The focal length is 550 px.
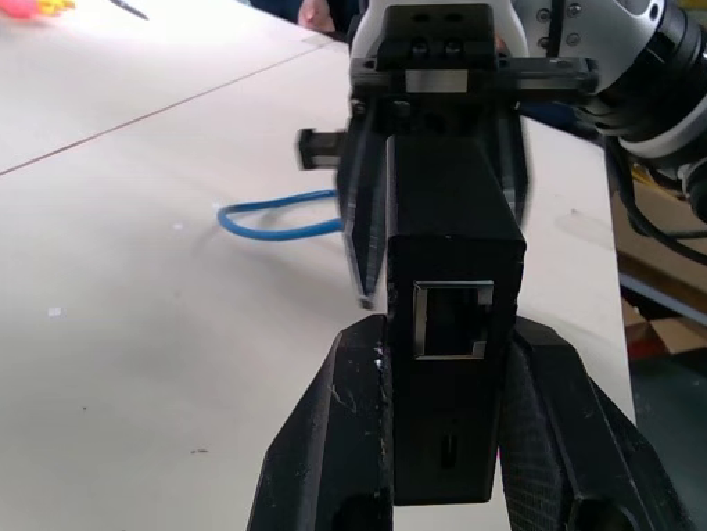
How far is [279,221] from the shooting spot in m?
0.339

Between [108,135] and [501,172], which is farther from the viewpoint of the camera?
[108,135]

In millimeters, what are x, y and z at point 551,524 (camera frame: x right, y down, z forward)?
(23, 30, 61)

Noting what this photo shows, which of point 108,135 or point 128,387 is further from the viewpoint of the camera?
point 108,135

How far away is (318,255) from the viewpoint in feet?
1.051

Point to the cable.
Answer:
[273, 234]

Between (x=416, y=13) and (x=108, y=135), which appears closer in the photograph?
(x=416, y=13)

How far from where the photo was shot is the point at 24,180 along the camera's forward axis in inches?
11.96

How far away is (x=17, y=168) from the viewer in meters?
0.314

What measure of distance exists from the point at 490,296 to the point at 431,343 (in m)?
0.012

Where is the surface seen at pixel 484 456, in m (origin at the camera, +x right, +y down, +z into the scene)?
(0.022, 0.032, 0.089)

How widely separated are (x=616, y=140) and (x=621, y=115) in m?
0.021

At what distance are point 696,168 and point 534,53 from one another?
0.096m

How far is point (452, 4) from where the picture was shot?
0.166m

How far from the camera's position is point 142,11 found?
0.571 meters

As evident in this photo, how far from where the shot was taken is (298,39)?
669mm

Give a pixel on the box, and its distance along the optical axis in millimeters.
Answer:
[452, 315], 82 millimeters

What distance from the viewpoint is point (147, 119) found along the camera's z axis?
39.4cm
